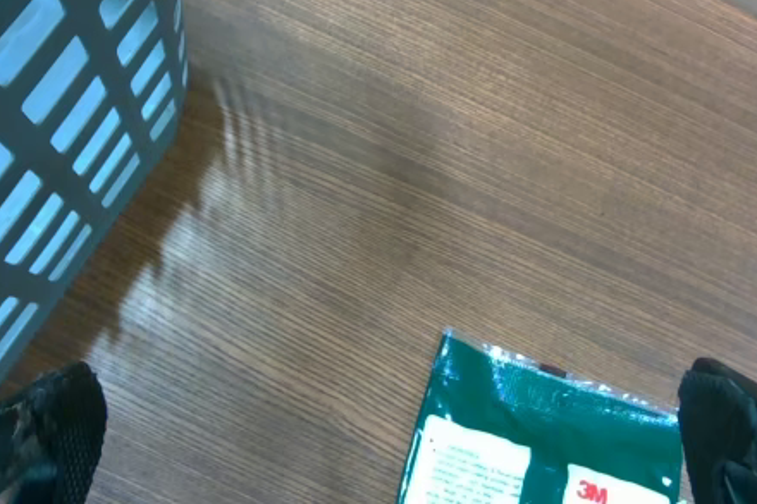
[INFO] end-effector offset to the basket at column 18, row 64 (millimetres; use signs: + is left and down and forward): (99, -39, 75)
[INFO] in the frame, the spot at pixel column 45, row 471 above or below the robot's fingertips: below
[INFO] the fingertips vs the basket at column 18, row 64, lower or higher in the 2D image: lower
